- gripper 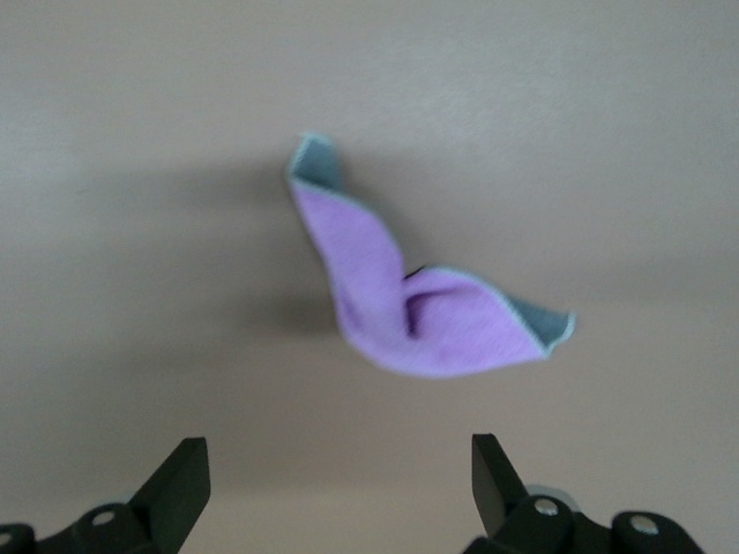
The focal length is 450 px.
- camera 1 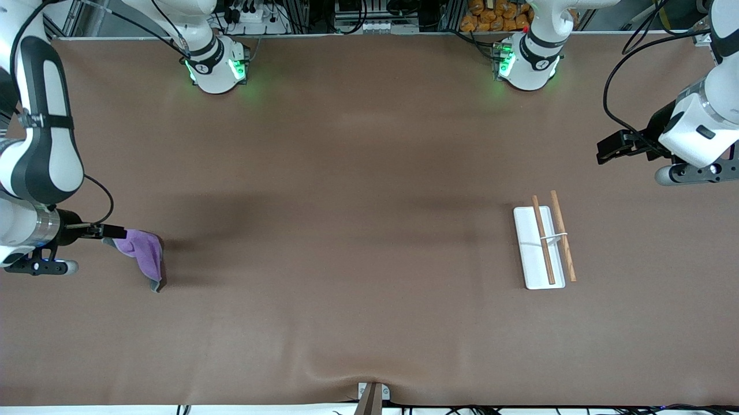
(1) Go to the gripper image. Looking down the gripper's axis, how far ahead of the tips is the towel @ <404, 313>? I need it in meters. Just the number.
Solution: 0.167
